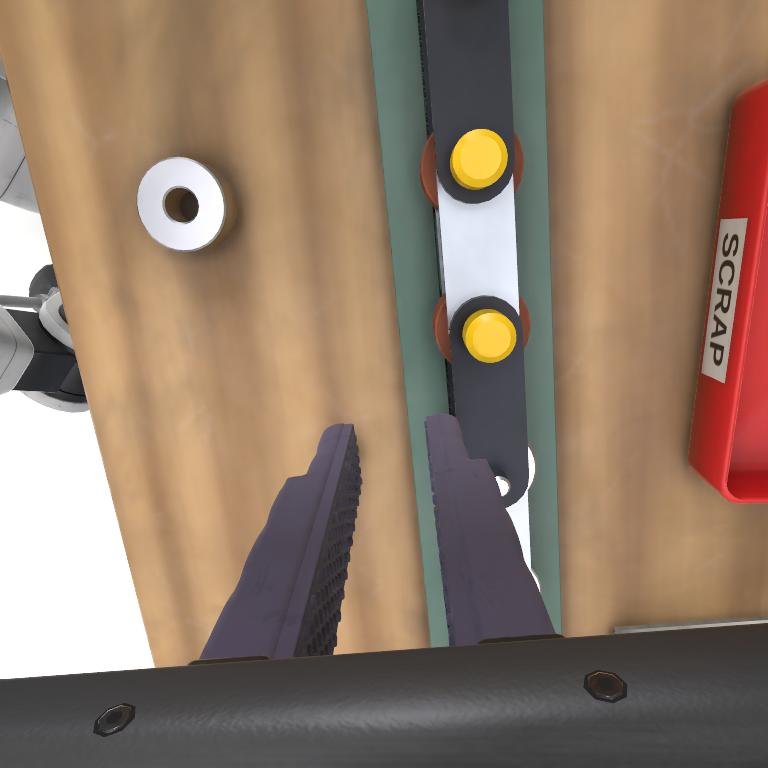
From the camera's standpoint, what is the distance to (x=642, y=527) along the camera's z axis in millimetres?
297

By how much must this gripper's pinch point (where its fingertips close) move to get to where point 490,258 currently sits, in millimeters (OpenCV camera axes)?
(38, -73, 13)

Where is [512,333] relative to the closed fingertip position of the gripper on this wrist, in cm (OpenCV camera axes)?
(4.5, -4.3, 0.2)

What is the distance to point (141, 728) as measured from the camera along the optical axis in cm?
6.6

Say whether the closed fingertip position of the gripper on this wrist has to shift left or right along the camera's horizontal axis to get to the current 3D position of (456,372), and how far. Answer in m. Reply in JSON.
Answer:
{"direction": "right", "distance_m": 0.026}

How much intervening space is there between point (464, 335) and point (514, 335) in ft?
0.06

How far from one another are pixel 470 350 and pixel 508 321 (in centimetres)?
1.8

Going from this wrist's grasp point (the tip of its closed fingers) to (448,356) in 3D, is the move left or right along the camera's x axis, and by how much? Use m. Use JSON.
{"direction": "right", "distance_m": 0.024}

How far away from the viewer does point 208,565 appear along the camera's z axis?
312mm

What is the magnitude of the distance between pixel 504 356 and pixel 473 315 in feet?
0.07

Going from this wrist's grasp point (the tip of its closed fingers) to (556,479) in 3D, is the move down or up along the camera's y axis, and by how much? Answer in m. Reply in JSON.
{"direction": "down", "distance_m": 0.023}

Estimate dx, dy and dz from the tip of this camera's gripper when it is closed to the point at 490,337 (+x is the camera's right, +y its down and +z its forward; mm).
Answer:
(36, -42, 2)

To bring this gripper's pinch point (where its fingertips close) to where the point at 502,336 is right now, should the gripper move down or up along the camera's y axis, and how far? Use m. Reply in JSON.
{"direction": "up", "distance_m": 0.042}

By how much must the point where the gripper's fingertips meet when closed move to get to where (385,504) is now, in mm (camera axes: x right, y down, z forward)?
(-3, 40, 92)

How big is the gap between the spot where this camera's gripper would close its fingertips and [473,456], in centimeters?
4.6

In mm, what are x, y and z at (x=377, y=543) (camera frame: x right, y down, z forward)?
(-4, 87, 305)

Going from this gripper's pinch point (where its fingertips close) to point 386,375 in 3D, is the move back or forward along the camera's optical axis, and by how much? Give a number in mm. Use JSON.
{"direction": "forward", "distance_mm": 73}

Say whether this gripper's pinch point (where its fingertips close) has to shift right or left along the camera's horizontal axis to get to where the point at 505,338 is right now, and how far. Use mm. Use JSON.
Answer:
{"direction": "right", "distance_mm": 42}

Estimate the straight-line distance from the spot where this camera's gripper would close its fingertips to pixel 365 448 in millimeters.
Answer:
85

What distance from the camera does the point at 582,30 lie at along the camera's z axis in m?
0.24
